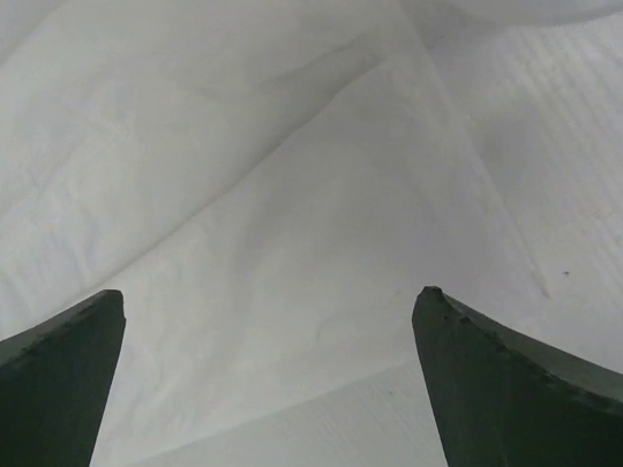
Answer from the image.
- Could you figure out which of the surface at (616, 411) and the surface at (380, 15) is farther away?
- The surface at (380, 15).
- Check whether the distance from the camera to the surface at (143, 359) exceeds 700 mm. (Y/N)
- N.
- Looking at this photo, what's the depth of the surface at (595, 277)?
- About 218 mm.
